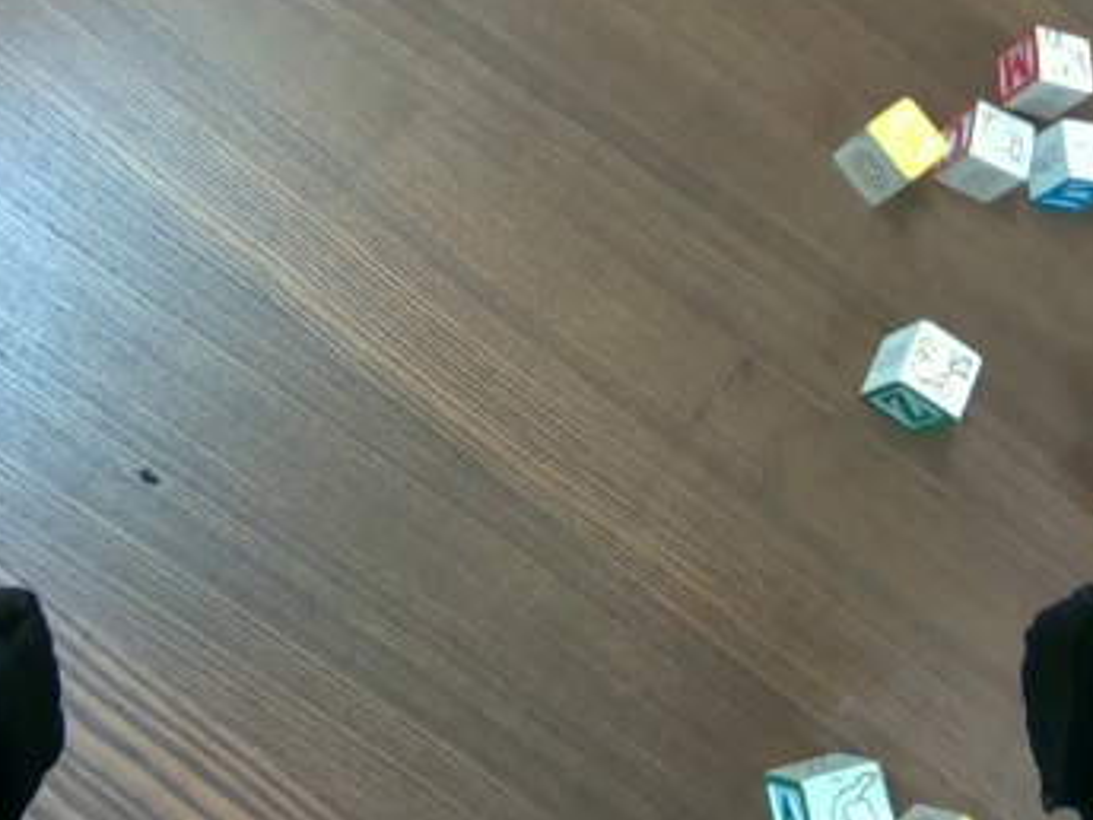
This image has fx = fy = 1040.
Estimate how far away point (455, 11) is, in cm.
43.6
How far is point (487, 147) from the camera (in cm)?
41.8
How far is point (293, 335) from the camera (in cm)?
37.0
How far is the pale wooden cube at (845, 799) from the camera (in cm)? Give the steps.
True size ≈ 3.9 cm
Endpoints: (771, 803), (888, 798)
Size in pixels = sqrt((888 - 771)^2 + (803 - 798)^2) = 117 px
Depth = focal length * true size / size in pixels = 1040 * 3.9 / 117 = 34.7 cm
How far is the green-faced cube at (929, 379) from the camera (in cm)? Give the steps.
True size ≈ 3.9 cm
Endpoints: (877, 353), (968, 399)
Size in pixels = sqrt((968 - 877)^2 + (399 - 353)^2) = 102 px
Depth = focal length * true size / size in pixels = 1040 * 3.9 / 102 = 39.8 cm
